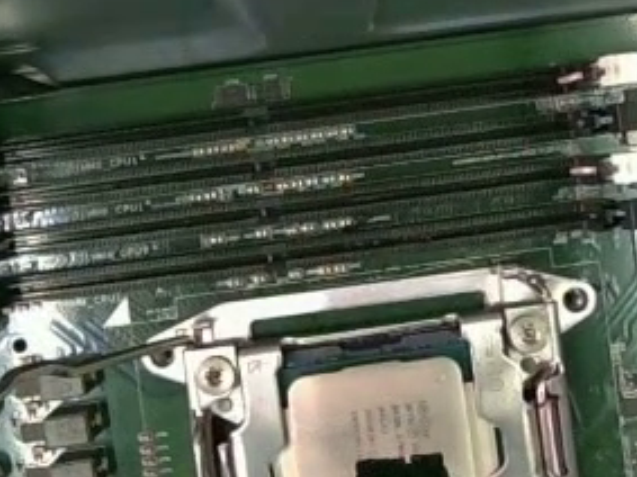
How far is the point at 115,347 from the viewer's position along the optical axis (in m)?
0.207

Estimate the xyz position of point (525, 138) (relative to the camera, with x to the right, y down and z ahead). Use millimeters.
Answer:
(46, -22, 197)

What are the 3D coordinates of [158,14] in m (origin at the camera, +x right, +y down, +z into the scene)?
(-0.027, -0.038, 0.150)

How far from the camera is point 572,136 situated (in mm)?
196

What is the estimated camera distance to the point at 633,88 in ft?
0.608

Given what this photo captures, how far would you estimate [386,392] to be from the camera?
19.7 centimetres

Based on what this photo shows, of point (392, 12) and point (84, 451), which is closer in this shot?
point (392, 12)

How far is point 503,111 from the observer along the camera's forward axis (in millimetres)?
197

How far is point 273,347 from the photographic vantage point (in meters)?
0.198

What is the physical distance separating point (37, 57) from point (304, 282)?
0.246 ft

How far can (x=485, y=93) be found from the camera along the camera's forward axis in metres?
0.197

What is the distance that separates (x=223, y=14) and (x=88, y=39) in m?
0.030

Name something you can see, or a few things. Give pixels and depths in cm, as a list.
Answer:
- cpu (372, 412): 19.8 cm

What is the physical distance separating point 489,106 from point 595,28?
0.030m

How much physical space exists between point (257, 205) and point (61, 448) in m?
0.070

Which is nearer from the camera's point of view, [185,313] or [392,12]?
[392,12]

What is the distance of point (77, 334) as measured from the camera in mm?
207
